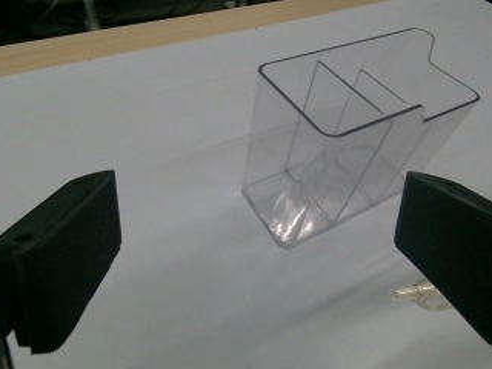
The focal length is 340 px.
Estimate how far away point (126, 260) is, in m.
0.211
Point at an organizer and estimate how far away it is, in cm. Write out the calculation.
Location: (362, 108)
Opposite edges: (245, 172), (446, 72)
Size in the image = √((446 - 245)² + (172 - 72)²) = 225 px
Real size ≈ 14.5 cm
Depth = focal length × real size / size in the image = 340 × 14.5 / 225 = 21.9 cm
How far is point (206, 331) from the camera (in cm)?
18.8
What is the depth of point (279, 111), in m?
0.168
